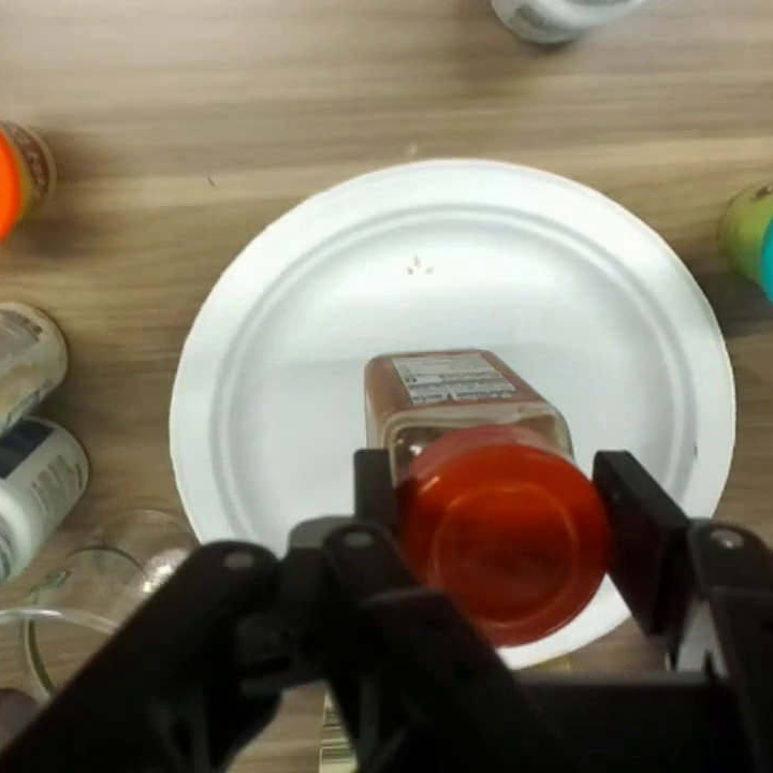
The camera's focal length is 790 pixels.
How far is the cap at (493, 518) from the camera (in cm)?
15.2
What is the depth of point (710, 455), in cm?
30.6
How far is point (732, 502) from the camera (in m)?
0.33
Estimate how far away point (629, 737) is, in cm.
8.6
